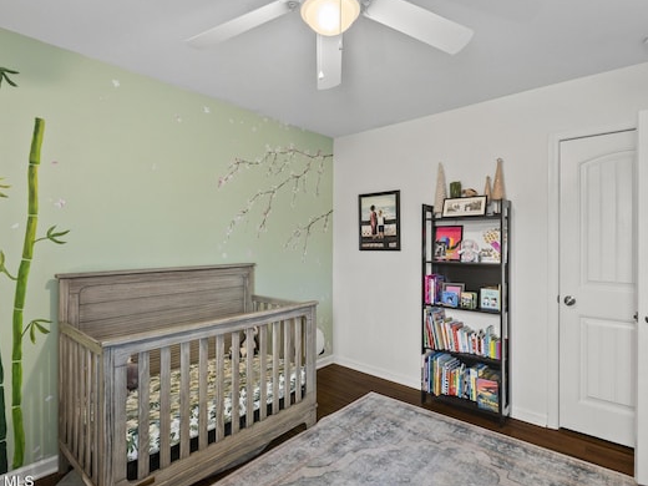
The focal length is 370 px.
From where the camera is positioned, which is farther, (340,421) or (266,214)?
(266,214)

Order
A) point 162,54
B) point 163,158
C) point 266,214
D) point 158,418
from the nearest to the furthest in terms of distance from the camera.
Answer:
point 158,418 → point 162,54 → point 163,158 → point 266,214

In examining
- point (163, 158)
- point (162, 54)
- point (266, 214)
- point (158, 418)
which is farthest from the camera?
point (266, 214)

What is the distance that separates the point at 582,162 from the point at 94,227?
310cm

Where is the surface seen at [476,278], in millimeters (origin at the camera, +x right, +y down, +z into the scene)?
(1176, 274, 2907)

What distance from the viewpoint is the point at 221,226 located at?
9.47 ft

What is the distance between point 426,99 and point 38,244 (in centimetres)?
269

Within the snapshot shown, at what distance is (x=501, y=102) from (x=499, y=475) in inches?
95.8

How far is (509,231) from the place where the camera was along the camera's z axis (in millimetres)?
2762

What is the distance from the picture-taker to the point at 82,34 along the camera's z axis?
6.36ft

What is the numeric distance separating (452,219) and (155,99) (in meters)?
2.28

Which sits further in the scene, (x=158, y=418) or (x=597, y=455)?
(x=597, y=455)

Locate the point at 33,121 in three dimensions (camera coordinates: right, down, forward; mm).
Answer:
(-1573, -656, 1999)

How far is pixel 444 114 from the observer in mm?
3083

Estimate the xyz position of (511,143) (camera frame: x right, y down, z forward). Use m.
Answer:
(1.37, -0.72, 2.75)

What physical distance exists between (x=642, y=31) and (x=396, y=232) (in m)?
2.02

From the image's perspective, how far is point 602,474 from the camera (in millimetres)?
2041

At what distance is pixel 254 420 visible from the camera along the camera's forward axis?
2204 mm

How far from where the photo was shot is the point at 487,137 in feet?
9.37

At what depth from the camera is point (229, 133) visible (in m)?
2.93

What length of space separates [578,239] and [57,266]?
3.20m

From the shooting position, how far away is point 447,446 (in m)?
2.29

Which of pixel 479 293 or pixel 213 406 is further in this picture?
pixel 479 293
